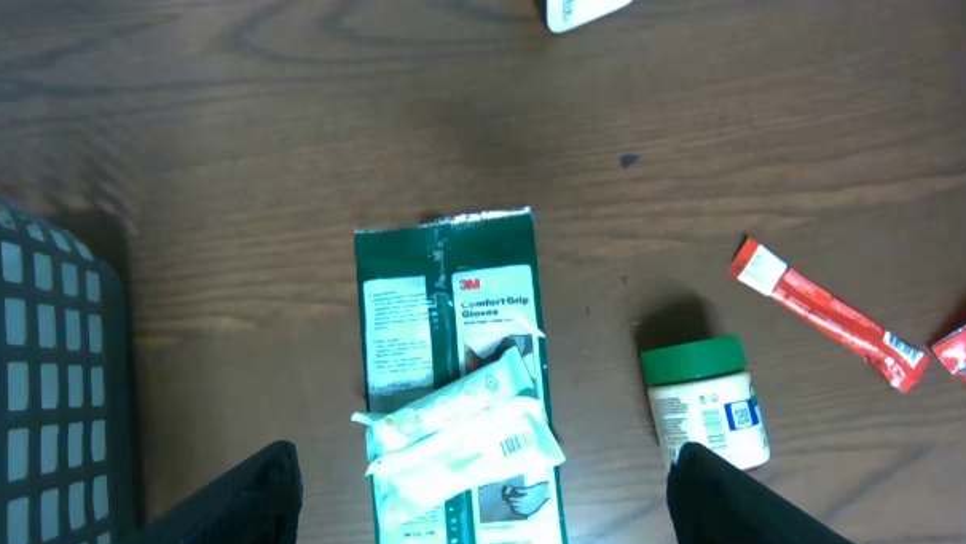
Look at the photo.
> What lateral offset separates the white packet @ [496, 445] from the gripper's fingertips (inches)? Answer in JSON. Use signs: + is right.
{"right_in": 0.4}
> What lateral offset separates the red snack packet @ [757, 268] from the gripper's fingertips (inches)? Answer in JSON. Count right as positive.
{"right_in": 8.4}
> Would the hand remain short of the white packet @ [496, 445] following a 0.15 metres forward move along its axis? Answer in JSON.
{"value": true}
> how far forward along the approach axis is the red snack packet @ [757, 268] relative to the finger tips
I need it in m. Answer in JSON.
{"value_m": 0.291}
